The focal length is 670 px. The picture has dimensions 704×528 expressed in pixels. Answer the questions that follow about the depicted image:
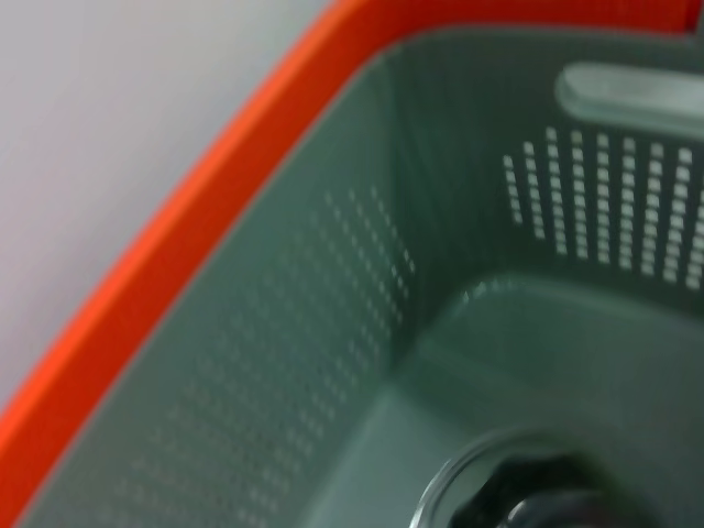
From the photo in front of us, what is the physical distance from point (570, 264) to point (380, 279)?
0.329 ft

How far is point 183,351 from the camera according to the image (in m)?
0.238

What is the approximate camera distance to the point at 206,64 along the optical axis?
0.839 feet

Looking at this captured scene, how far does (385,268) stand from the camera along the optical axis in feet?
1.056

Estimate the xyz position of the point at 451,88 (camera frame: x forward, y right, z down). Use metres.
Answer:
(0.269, 0.043, -0.072)

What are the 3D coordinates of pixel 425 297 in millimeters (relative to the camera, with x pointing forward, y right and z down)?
(360, 43, 16)

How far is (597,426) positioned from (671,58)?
0.176 m

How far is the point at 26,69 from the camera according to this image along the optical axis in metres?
0.205

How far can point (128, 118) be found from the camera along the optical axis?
0.778ft

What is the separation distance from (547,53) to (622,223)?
0.096 metres

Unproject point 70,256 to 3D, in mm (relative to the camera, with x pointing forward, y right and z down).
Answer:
(238, -96, -4)

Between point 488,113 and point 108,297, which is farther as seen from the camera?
point 488,113

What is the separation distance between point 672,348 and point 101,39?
284 mm

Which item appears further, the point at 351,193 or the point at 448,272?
the point at 448,272

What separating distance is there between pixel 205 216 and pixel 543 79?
13.5cm

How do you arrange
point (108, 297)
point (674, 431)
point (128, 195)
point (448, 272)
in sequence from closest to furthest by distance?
point (108, 297), point (128, 195), point (674, 431), point (448, 272)

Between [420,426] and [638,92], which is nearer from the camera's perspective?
[638,92]

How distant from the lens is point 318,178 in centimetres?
26.1

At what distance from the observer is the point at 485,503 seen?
0.320 meters

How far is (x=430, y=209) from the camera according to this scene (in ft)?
1.058

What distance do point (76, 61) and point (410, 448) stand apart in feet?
0.781

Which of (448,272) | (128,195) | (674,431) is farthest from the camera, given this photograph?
(448,272)

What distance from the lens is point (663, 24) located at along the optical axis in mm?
211
